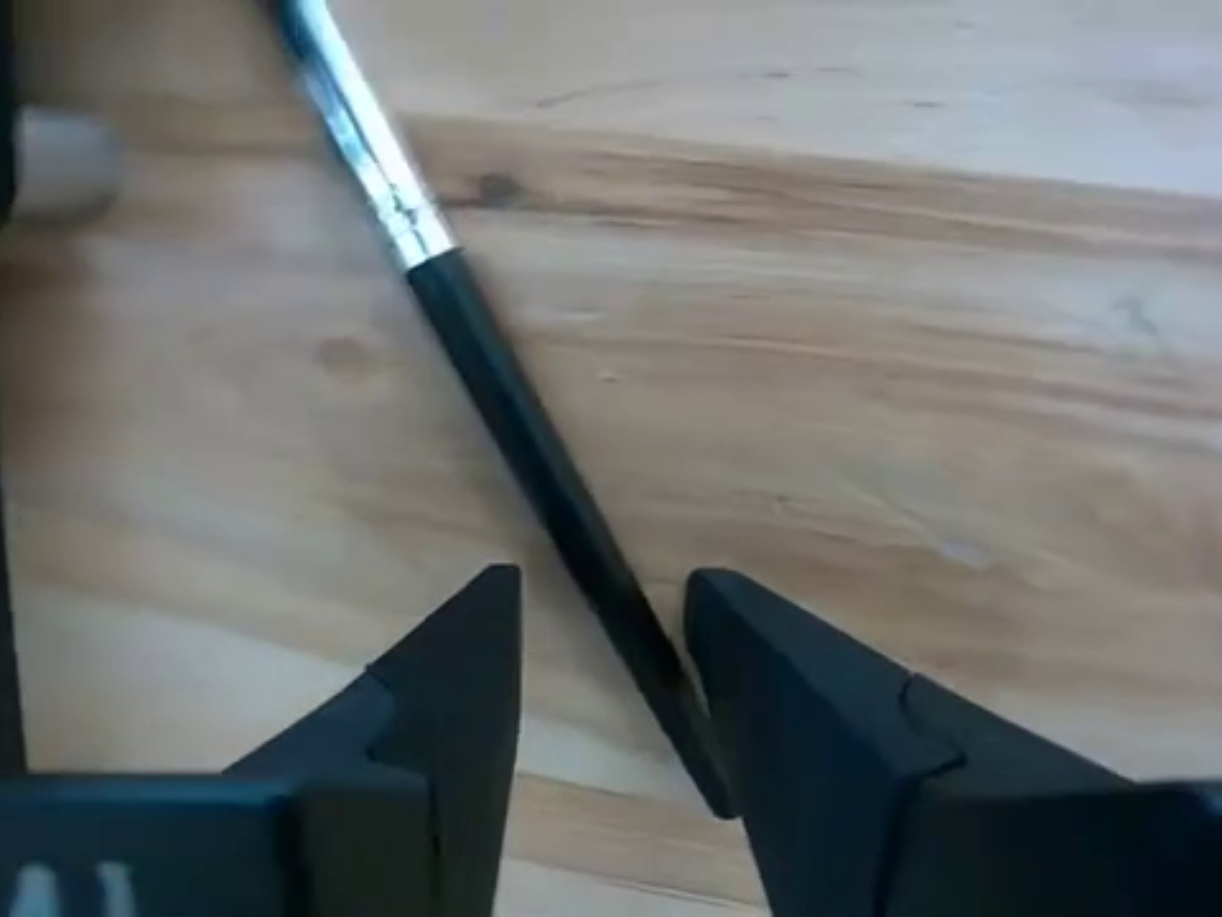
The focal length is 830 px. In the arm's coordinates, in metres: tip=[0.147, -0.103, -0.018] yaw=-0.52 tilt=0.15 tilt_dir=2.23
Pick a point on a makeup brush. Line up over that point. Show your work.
Makeup brush: pixel (474, 334)
Spot straight below the gripper: (630, 609)
Gap right in the image ≈ -0.019 m
Gap up in the image ≈ 0.037 m
Image right, in the arm's axes = (cos(yaw), sin(yaw)) = (cos(-0.52), sin(-0.52)) = (0.868, -0.497)
Image up, in the arm's axes = (-sin(yaw), cos(yaw)) = (0.497, 0.868)
Move = gap right * image right + gap up * image up = -0.019 * (0.868, -0.497) + 0.037 * (0.497, 0.868) = (0.002, 0.042) m
Goal = tip + move = (0.147, -0.103) + (0.002, 0.042) = (0.149, -0.061) m
Distance to move = sqrt(0.002^2 + 0.042^2) = 0.042 m
Lined up before moving (within 0.02 m)? 0.042 >= 0.02, so no
